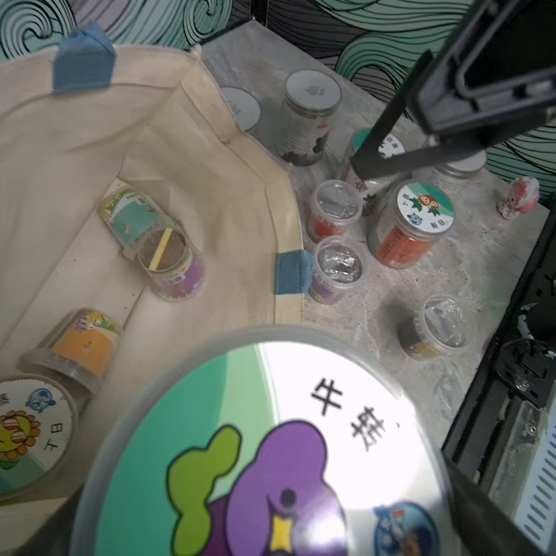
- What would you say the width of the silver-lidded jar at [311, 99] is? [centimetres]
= 7.1
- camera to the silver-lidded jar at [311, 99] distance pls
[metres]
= 0.443
